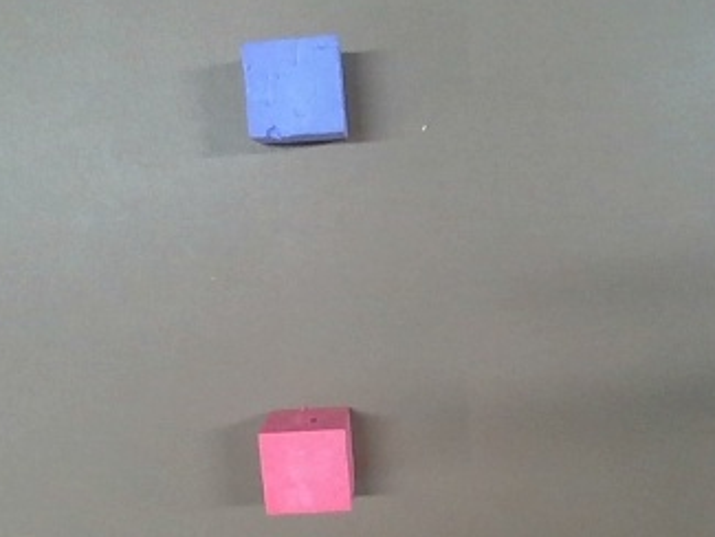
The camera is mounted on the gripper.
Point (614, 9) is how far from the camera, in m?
0.600 meters
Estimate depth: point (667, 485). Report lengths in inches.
24.7 inches
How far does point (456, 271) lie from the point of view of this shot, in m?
0.617 meters
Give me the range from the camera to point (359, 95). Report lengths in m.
0.609 meters
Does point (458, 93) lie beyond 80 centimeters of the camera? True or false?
false
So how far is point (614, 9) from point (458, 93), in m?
0.118 meters
